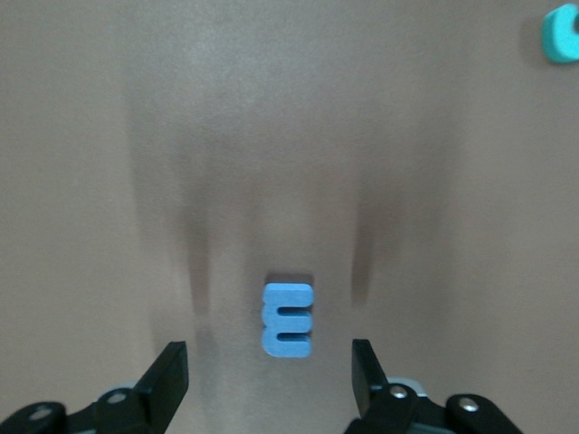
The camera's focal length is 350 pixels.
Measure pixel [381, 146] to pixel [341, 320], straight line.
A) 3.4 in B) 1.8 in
A) 3.4 in
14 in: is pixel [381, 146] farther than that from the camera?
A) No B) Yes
A) No
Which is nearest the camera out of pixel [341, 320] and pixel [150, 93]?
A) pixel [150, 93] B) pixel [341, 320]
A) pixel [150, 93]
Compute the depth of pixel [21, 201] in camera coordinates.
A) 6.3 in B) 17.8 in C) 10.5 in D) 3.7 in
A) 6.3 in
